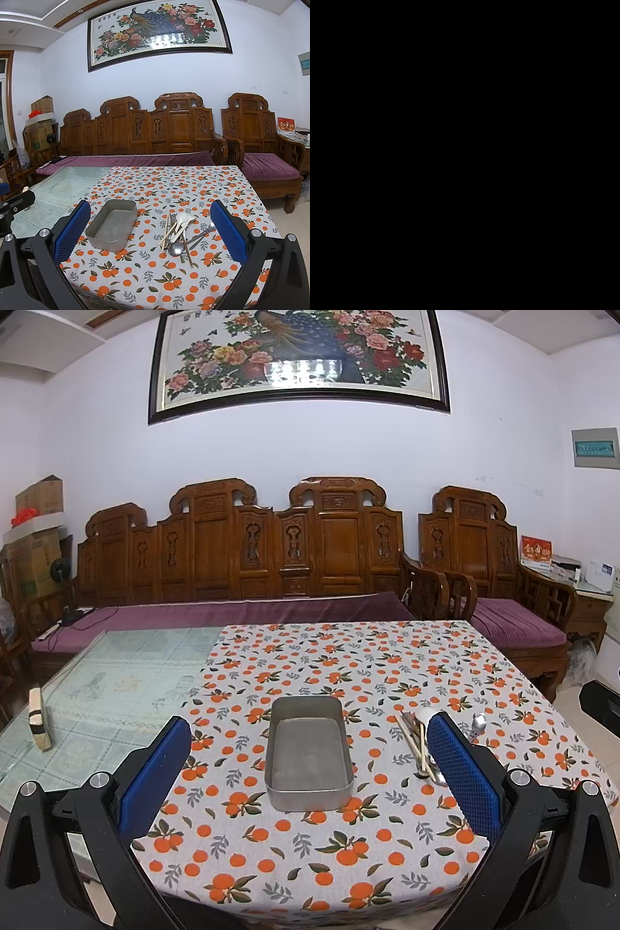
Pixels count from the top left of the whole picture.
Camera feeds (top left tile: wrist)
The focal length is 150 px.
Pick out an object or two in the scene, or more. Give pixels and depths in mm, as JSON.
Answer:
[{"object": "empty rectangular metal tray", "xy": [113, 224], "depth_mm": 473}]

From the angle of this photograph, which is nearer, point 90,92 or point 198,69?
point 198,69

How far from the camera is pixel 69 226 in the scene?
76 mm

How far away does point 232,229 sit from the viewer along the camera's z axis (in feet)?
0.248

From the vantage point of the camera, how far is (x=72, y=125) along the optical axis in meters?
1.851

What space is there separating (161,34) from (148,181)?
164.8cm

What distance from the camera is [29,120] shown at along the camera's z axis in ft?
5.209

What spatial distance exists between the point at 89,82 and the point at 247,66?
1.988 metres

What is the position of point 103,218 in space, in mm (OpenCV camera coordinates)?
(-192, 233, 486)

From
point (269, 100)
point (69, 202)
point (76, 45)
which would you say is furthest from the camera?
point (76, 45)

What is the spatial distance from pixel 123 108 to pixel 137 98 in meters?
0.195

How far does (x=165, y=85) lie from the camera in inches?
59.22

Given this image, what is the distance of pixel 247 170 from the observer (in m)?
0.939

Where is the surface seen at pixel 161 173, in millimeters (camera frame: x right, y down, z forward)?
(35, 108, 867)

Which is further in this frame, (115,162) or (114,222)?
(115,162)

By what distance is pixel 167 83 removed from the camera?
1491 millimetres

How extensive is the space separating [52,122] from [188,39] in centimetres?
234.1

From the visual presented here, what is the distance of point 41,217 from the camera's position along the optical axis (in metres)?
0.493
